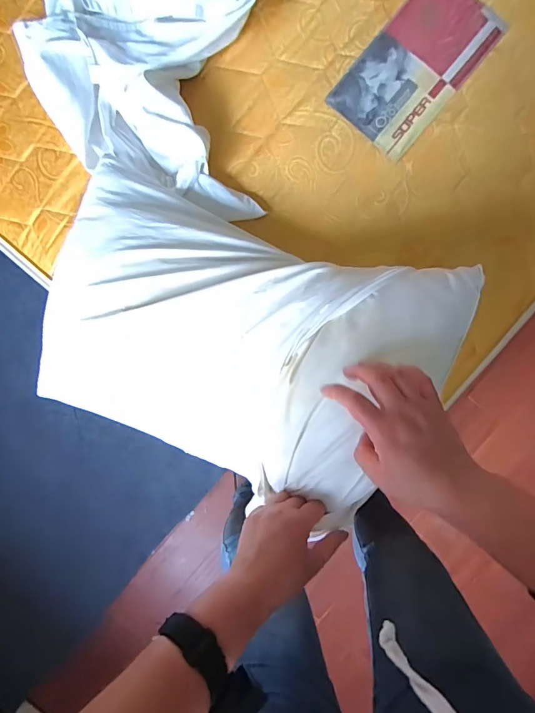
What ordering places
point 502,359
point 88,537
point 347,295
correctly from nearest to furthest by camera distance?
point 347,295
point 502,359
point 88,537

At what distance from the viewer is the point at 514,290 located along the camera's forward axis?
0.710 m

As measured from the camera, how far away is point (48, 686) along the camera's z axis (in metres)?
1.309

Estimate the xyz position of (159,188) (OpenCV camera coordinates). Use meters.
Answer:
(-0.175, -0.272, 0.641)

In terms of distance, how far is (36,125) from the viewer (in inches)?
27.53

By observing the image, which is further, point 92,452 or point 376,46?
point 92,452

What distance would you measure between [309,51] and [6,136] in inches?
21.65

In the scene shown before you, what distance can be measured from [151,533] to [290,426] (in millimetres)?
1043

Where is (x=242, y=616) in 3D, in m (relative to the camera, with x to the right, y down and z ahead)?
(-0.023, 0.241, 0.368)

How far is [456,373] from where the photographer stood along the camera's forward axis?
28.11 inches

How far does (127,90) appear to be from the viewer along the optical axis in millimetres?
650

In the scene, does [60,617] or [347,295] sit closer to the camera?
[347,295]

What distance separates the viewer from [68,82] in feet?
2.094

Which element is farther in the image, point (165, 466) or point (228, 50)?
point (165, 466)

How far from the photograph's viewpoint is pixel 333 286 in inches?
20.35

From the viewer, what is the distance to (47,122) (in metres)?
0.700

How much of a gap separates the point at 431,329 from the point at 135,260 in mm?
416

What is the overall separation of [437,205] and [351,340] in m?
0.383

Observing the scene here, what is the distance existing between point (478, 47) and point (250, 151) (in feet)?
1.396

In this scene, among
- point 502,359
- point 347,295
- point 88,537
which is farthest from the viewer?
point 88,537

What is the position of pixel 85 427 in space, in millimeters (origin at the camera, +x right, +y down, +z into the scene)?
(-550, 216, 1198)

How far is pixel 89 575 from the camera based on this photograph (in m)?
1.371

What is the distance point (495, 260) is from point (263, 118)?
48.1 cm
